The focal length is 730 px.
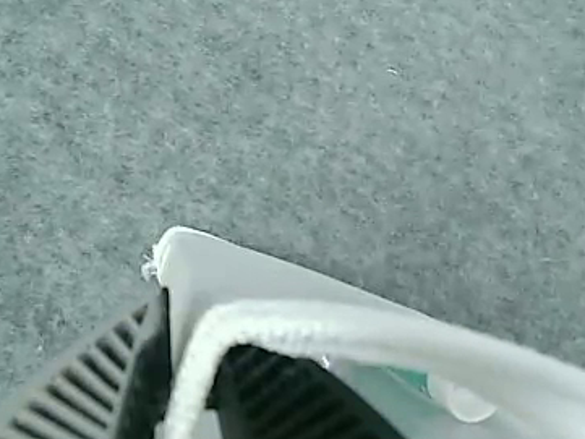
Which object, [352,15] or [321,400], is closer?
[321,400]

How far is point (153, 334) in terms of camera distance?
11.9 cm

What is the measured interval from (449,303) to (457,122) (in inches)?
3.44

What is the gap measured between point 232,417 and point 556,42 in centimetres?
32.5

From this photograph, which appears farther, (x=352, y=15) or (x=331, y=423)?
(x=352, y=15)

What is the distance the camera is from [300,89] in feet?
1.094

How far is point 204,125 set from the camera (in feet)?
1.038

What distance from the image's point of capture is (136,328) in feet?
0.393

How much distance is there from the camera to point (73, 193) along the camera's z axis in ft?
0.955

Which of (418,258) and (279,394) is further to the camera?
(418,258)

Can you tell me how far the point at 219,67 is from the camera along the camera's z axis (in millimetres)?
328

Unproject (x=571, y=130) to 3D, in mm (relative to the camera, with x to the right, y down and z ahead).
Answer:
(132, -42, 358)

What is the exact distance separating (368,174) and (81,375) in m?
0.234

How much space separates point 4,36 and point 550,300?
0.856 feet

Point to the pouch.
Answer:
(269, 287)

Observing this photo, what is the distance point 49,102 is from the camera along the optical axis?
30.2 centimetres

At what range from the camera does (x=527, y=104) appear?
1.173ft

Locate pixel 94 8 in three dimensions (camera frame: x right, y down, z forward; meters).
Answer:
(-0.088, -0.094, 0.323)
